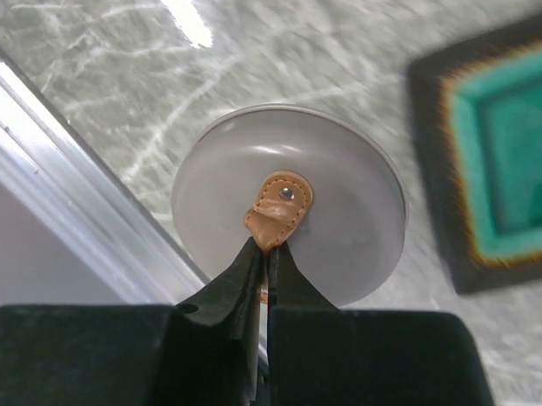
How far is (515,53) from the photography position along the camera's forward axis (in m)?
0.209

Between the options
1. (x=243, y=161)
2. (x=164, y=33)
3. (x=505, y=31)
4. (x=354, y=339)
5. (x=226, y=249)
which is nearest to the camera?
(x=354, y=339)

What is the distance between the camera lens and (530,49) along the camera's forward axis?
20.7 centimetres

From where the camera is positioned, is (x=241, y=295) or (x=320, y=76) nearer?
(x=241, y=295)

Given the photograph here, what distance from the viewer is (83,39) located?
9.82 inches

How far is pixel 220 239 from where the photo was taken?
0.513 feet

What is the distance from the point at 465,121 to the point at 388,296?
0.587 ft

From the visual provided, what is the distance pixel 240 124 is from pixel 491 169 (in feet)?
0.690

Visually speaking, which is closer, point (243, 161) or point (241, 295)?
point (241, 295)

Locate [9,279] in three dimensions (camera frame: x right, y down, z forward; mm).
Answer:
(-283, 83, 374)

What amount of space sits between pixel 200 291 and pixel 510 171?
0.848 ft

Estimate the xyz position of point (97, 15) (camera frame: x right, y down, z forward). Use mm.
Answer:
(-122, -132, 241)

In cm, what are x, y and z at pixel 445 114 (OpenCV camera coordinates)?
(12.0, -6.1, 23.1)

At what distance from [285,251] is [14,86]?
0.907 ft

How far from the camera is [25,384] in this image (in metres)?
0.030

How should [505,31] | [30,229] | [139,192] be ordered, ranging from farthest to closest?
1. [30,229]
2. [139,192]
3. [505,31]

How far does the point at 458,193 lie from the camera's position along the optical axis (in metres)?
0.255

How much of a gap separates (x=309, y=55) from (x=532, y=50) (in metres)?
0.141

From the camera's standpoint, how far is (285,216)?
0.427 ft

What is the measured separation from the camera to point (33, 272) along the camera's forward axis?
1.196 ft

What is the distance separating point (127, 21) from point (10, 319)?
26.0cm

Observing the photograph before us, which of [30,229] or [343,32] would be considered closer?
[343,32]

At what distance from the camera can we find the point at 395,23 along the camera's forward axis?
0.223 m
